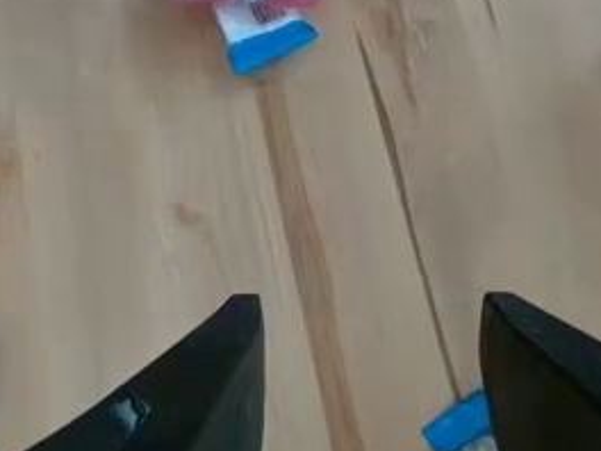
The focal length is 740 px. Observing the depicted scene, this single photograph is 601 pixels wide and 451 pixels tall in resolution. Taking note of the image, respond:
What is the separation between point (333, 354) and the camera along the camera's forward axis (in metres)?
0.254

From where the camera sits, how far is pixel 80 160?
0.269 meters

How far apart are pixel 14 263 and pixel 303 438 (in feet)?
0.378

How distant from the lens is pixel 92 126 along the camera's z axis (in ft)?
0.896

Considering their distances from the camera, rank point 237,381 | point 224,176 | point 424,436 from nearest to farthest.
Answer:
point 237,381 → point 424,436 → point 224,176

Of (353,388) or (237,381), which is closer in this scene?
(237,381)

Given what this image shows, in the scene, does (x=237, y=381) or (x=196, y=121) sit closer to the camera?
(x=237, y=381)

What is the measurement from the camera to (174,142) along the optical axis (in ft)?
0.895

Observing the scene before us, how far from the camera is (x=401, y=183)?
27.2 centimetres

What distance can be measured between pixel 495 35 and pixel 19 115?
185 millimetres

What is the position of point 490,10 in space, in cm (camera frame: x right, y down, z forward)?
(7.7, -8.7, 29.5)

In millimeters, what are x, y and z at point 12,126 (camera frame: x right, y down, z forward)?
(-105, -36, 272)

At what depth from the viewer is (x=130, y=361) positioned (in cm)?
25.0

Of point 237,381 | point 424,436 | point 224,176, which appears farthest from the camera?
point 224,176

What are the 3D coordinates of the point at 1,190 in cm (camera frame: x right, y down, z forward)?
(-10.6, -1.3, 26.5)

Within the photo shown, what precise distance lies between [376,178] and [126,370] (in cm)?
11.0

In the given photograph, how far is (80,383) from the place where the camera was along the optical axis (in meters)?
0.247

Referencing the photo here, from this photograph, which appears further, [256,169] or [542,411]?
[256,169]

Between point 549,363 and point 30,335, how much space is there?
206 millimetres

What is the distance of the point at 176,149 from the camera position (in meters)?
0.272

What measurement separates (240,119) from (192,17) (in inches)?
1.86

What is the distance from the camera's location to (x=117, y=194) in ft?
0.873

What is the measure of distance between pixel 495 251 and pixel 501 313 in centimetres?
17.1
